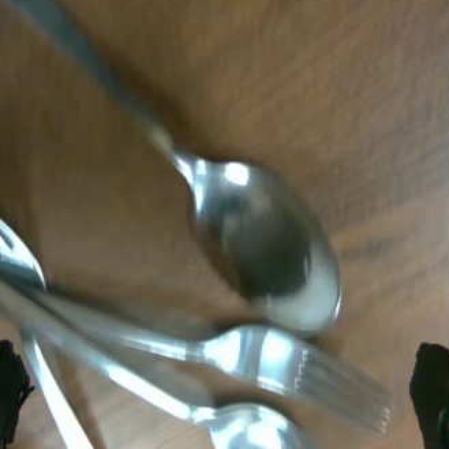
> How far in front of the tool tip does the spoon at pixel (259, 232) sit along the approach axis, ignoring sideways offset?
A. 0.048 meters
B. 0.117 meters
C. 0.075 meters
C
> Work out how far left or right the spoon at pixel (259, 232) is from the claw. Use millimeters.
17 millimeters to the right
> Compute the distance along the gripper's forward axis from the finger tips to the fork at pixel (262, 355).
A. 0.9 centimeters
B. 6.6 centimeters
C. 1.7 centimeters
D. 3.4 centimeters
B
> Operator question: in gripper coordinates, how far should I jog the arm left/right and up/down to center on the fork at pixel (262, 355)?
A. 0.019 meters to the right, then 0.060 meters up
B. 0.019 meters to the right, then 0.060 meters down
B
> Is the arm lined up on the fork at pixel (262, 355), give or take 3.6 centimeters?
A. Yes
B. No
B
